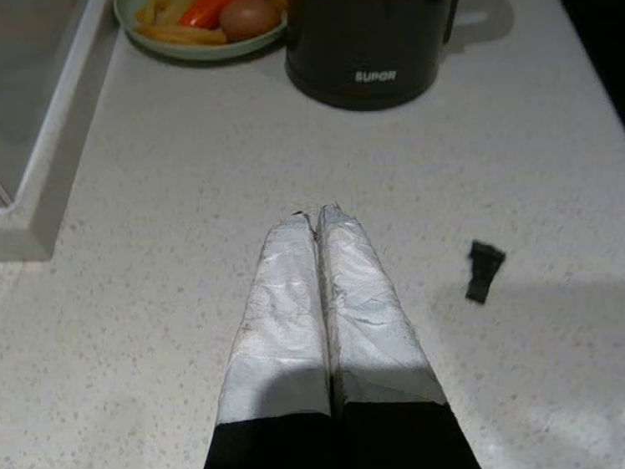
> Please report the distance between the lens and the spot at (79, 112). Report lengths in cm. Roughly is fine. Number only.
45
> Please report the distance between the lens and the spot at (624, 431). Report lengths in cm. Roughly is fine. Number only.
33
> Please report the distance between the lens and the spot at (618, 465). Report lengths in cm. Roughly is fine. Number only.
32
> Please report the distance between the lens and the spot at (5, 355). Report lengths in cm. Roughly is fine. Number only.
34
